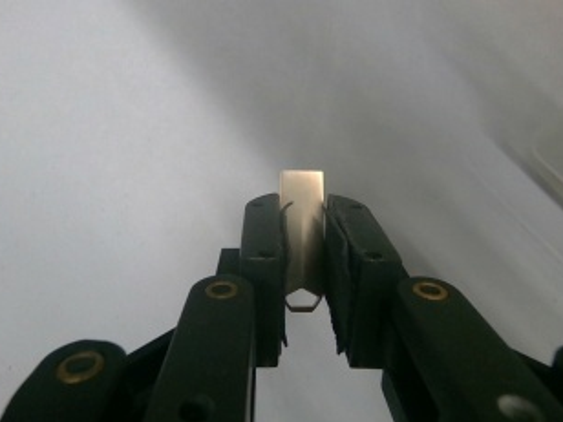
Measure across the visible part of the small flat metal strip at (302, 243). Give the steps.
True size ~ 2.7 cm
Edges: (302, 170), (302, 287)
Size in pixels = 287 - 170 = 117 px
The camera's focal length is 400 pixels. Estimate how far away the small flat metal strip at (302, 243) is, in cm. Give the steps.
Depth = focal length * true size / size in pixels = 400 * 2.7 / 117 = 9.2 cm
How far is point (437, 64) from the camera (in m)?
0.155
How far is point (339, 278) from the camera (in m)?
0.083
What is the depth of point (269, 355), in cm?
7.9
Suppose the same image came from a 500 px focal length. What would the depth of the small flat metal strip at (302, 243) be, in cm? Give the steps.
Depth = focal length * true size / size in pixels = 500 * 2.7 / 117 = 11.5 cm
